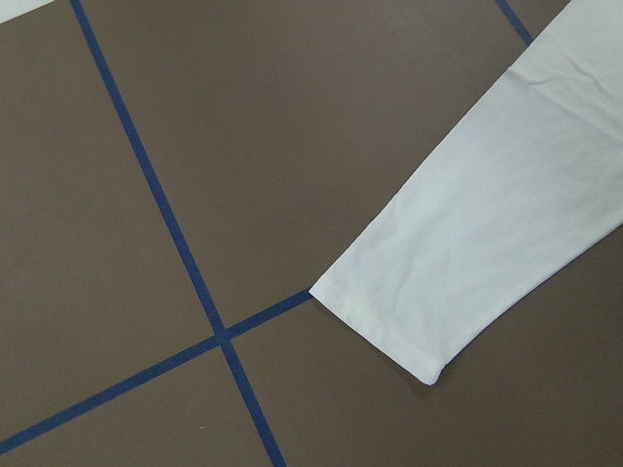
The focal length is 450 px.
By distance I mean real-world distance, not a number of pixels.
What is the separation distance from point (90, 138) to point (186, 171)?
0.102 meters

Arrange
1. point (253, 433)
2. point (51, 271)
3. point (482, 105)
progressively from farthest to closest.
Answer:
point (482, 105) → point (51, 271) → point (253, 433)

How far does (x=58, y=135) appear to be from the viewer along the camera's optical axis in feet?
1.444

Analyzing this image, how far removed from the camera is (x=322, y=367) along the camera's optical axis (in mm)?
387

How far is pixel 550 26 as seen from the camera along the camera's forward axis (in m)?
0.463

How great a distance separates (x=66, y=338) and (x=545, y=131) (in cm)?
48.0

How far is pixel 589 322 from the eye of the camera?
15.48 inches

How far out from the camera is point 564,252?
0.407 meters

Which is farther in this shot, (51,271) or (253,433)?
(51,271)

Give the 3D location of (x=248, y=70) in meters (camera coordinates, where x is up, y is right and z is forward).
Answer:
(0.166, -0.064, 0.455)

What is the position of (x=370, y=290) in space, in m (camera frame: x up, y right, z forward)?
(-0.048, 0.052, 0.401)

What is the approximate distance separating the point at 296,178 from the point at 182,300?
15.2 cm

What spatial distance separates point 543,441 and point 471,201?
0.211m

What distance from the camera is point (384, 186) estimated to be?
424 mm

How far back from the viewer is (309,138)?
43.6cm

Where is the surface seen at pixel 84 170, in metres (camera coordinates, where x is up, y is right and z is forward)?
(0.062, -0.217, 0.431)

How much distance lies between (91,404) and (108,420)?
2.0 cm

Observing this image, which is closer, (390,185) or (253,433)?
(253,433)

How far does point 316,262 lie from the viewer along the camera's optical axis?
40.8cm

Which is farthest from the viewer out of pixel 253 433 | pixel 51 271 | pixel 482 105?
pixel 482 105

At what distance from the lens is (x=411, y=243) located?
1.347ft

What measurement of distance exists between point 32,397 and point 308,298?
0.817 ft

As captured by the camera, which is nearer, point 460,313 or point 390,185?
point 460,313
